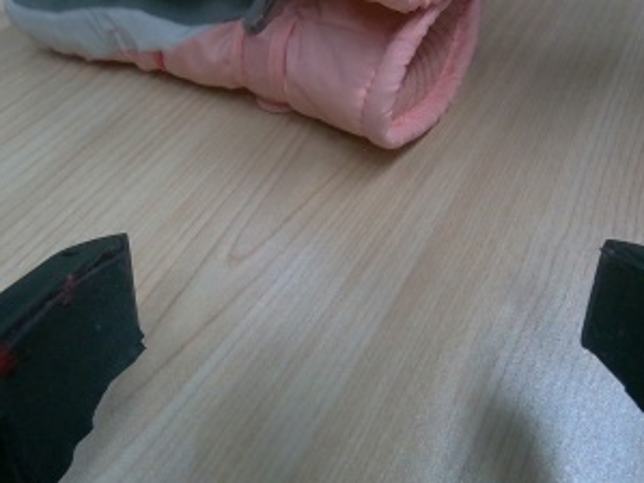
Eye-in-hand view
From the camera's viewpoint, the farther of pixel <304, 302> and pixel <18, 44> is pixel <18, 44>.
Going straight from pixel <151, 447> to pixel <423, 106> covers 0.132 meters.
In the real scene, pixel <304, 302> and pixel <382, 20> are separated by 0.086 meters, point to point.
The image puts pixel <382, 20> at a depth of 0.139 meters.
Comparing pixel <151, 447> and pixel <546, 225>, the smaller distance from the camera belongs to pixel <151, 447>.
